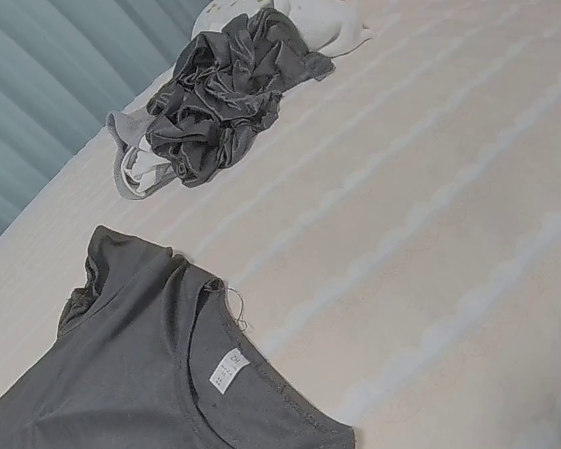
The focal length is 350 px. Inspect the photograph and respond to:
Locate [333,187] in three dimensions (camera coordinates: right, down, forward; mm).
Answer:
(48, -34, 330)

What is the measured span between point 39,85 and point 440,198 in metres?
1.66

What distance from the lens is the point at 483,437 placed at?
0.470ft

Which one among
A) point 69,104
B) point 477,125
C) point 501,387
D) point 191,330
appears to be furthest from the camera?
point 69,104

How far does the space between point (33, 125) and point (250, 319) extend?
161.3 centimetres

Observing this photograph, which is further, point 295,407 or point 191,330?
point 191,330

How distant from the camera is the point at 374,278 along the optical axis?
241mm

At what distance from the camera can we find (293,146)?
413 millimetres

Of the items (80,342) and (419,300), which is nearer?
(419,300)

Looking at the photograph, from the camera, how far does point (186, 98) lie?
1.555 feet

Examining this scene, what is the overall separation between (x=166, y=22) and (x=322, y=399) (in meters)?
1.77

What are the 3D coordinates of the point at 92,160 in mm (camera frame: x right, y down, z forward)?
(-541, -220, 965)

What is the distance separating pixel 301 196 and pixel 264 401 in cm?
19.7

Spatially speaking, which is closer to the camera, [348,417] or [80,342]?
[348,417]

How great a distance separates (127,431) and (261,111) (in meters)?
0.42

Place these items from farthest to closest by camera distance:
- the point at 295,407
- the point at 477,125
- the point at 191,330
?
the point at 477,125 → the point at 191,330 → the point at 295,407

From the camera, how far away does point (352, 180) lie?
32.5 centimetres

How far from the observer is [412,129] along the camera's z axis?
34.1 cm

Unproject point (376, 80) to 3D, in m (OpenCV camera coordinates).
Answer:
(0.119, -0.176, 0.438)

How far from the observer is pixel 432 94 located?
1.207 feet

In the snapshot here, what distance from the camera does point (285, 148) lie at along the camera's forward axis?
0.42m

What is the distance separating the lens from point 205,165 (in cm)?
44.2

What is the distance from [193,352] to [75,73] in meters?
1.59
